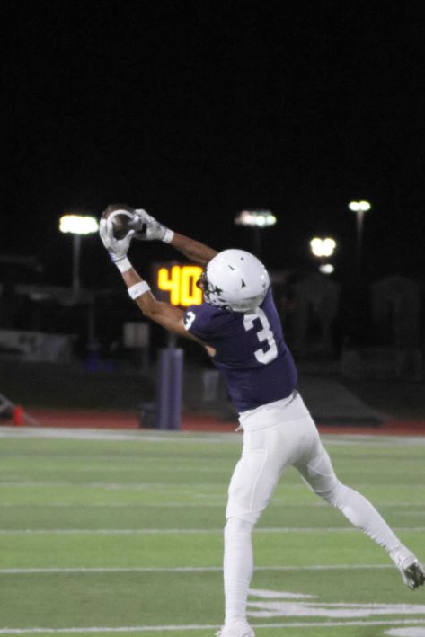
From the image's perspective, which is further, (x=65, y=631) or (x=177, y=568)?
(x=177, y=568)

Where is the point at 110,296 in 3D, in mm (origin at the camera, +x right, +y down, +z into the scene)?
(-4378, -959, 78951)

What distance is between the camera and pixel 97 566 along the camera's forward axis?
503 inches

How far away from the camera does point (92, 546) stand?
14.2 meters

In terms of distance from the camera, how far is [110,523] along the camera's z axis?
53.2 feet

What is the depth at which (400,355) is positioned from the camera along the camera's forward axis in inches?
2449

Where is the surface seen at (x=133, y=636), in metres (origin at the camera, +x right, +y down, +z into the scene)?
(-0.40, 1.63, 9.41)

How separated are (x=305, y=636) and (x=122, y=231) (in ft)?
8.10

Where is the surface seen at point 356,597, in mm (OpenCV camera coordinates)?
(879, 1702, 11266)

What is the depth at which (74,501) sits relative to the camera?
1836cm

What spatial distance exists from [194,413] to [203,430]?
27.1ft

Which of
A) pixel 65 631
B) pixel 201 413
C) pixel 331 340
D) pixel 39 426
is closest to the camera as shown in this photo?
pixel 65 631

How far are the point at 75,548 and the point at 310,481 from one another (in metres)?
5.67

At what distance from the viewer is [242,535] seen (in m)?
8.12

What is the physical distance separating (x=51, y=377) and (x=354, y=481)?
3053cm

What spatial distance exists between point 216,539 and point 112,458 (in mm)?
11074

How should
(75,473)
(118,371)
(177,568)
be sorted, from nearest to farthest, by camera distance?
(177,568) → (75,473) → (118,371)

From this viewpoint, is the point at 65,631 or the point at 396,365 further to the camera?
the point at 396,365

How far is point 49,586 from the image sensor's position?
11543 millimetres

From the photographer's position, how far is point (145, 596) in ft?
36.6

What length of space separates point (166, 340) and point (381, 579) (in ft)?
207

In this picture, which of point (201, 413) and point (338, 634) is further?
point (201, 413)

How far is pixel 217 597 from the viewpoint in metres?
11.1
